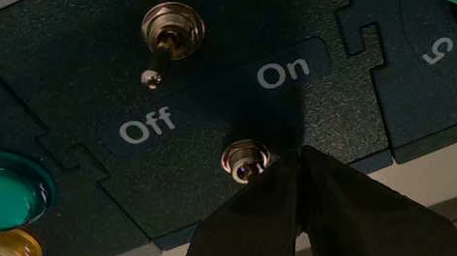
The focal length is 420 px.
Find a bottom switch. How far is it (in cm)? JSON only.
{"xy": [246, 161], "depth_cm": 14.1}
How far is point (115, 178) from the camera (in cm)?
14.3
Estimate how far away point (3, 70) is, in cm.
11.5
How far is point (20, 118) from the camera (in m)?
0.12
